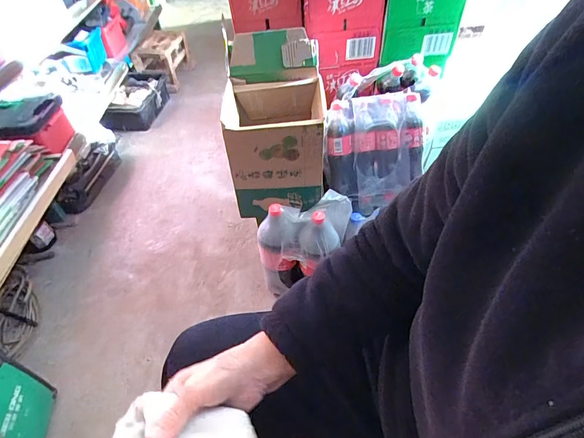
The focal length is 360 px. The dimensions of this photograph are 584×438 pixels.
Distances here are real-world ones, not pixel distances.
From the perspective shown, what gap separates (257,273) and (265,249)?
0.770 feet

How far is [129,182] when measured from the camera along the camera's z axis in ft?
4.68

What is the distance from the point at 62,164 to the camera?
1200mm

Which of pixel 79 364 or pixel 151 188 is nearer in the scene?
pixel 79 364

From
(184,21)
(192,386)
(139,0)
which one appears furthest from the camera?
(184,21)

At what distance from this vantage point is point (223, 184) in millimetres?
1408

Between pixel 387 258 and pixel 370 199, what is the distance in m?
0.61

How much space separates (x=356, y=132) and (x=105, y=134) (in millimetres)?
1070

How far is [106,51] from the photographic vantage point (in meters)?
1.69

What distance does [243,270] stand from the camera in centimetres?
111.8

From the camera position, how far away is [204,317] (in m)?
1.02

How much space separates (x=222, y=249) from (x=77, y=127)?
681 mm

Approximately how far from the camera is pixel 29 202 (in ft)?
3.40

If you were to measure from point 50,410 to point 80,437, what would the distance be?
0.10 meters

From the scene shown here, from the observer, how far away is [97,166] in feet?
4.39

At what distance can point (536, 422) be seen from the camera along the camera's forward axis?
0.17 m

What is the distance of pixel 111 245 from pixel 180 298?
0.35 m

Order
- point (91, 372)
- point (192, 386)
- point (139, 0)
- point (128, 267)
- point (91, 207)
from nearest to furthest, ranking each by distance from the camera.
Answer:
point (192, 386) < point (91, 372) < point (128, 267) < point (91, 207) < point (139, 0)

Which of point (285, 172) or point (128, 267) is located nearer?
point (285, 172)

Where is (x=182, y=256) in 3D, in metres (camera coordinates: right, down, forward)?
(-0.363, 0.125, 1.173)

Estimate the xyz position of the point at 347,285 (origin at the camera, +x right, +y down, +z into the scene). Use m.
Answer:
(0.058, 0.069, 0.376)

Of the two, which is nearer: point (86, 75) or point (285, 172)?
point (285, 172)

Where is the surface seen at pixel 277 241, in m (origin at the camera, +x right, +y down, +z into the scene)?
(-0.036, 0.054, 0.868)
